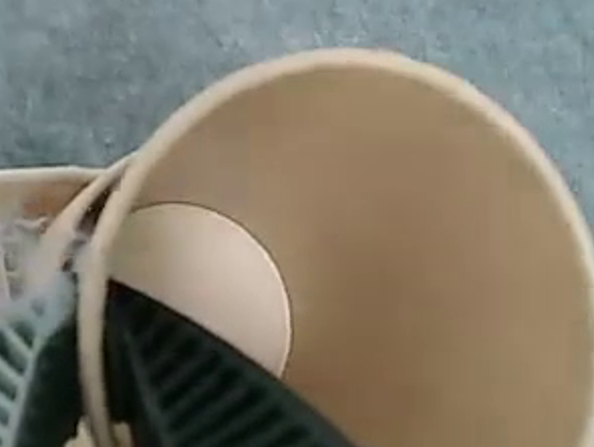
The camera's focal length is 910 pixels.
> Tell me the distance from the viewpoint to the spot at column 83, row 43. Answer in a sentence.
The depth of the spot at column 83, row 43 is 39.8 cm.
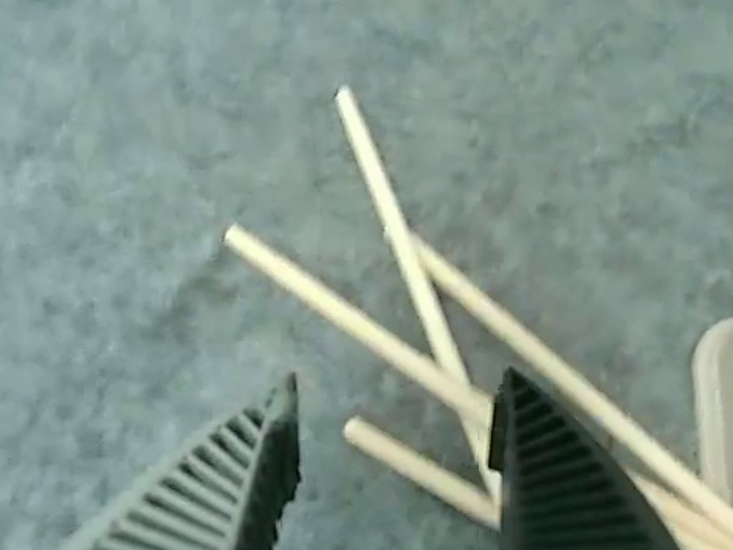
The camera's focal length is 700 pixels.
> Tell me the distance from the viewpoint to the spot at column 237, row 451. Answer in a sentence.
The depth of the spot at column 237, row 451 is 10.4 cm.
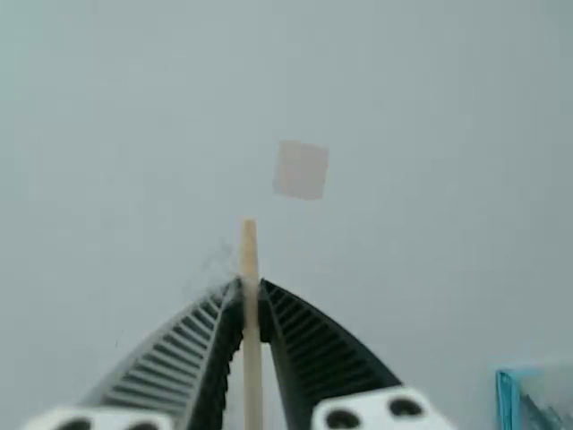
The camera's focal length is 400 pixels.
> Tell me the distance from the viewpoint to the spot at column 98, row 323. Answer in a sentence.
The depth of the spot at column 98, row 323 is 38.5 cm.
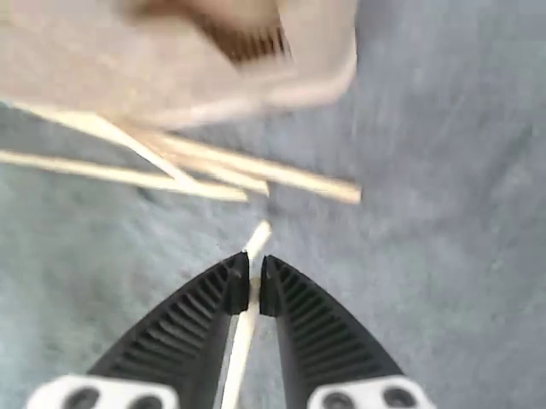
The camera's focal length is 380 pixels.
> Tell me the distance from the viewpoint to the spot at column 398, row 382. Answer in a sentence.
The depth of the spot at column 398, row 382 is 7.9 cm.
